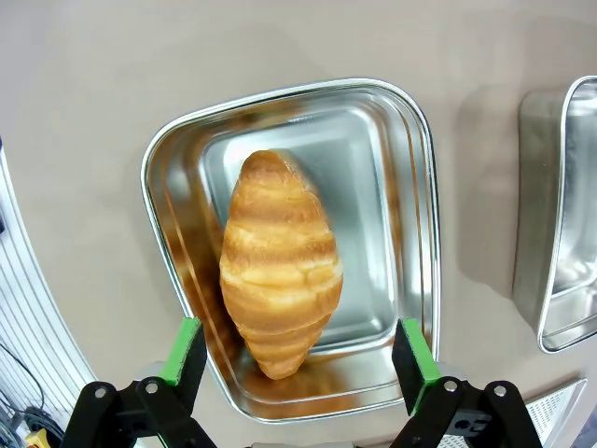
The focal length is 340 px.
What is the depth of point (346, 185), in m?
0.19
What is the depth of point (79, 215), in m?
0.20
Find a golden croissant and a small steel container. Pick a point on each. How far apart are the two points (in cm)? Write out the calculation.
Golden croissant: at (280, 314), depth ≈ 17.1 cm
Small steel container: at (178, 159), depth ≈ 16.5 cm
Difference in the image plane ≈ 9.6 cm
Depth difference = 17.1 - 16.5 = 0.6 cm
Straight-line distance = sqrt(difference in the image plane^2 + depth difference^2) = sqrt(9.6^2 + 0.6^2) = 9.6 cm
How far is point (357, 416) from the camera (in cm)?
26.8
